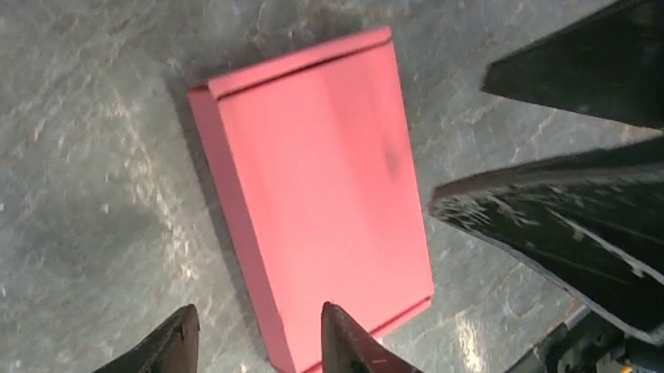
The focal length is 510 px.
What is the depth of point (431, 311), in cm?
28.9
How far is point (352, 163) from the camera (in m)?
0.203
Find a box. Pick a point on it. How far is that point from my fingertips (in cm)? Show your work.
Where the fingertips would meet: pixel (257, 318), depth ~ 14.9 cm
Box: pixel (304, 129), depth ~ 18.9 cm
Ahead = object depth - fingertip depth = 18.9 - 14.9 = 4.0 cm
Right of the fingertips ~ 1.7 cm
Down from the fingertips ~ -6.4 cm
Total distance = sqrt(ahead**2 + right**2 + down**2) = sqrt(4.0**2 + 1.7**2 + (-6.4)**2) = 7.7 cm
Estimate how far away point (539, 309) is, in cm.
34.6
